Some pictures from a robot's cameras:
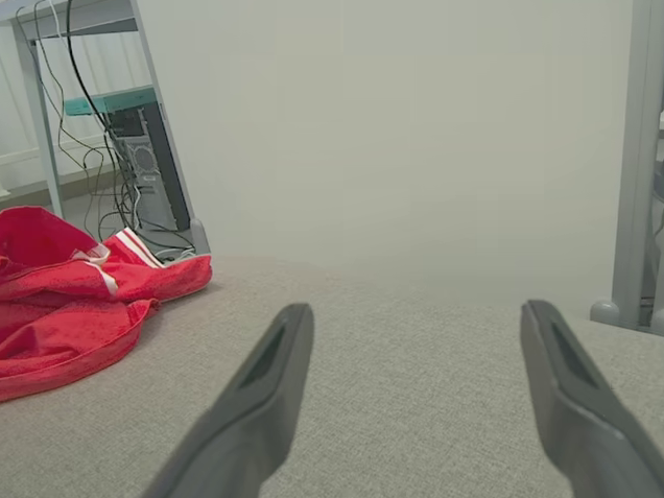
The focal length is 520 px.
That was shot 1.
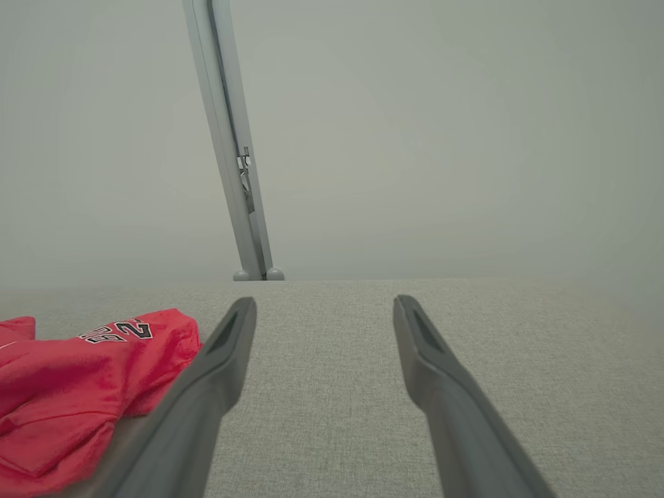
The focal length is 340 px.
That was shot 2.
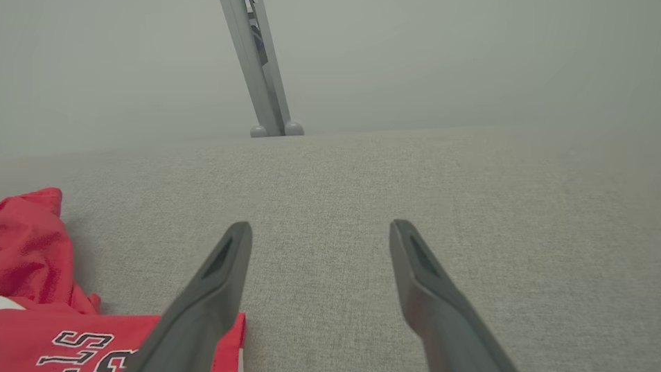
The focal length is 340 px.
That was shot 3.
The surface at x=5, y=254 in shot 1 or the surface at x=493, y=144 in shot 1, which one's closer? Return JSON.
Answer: {"value": "surface at x=5, y=254 in shot 1"}
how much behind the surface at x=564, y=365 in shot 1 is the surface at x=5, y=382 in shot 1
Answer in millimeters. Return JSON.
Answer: {"value_mm": 319}
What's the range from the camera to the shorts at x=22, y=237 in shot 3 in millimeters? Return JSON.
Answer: {"value_mm": 228}
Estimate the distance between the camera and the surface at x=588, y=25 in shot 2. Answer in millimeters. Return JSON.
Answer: {"value_mm": 520}
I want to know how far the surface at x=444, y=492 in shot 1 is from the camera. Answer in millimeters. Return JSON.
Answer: {"value_mm": 245}
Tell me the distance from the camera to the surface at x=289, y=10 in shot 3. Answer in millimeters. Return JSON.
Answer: {"value_mm": 592}
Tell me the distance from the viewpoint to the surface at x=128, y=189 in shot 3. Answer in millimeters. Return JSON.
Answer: {"value_mm": 361}
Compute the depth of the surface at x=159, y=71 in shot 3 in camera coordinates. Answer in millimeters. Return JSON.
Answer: {"value_mm": 689}
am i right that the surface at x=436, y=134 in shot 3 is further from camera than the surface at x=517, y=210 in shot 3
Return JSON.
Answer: {"value": true}
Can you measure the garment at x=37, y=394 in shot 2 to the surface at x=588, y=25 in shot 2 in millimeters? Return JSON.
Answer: {"value_mm": 785}
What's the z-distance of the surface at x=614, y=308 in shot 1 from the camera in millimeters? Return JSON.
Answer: {"value_mm": 634}
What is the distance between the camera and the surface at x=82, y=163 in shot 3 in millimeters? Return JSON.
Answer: {"value_mm": 444}
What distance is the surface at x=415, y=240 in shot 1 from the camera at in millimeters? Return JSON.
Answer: {"value_mm": 836}
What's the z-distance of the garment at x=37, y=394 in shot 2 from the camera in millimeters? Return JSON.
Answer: {"value_mm": 217}
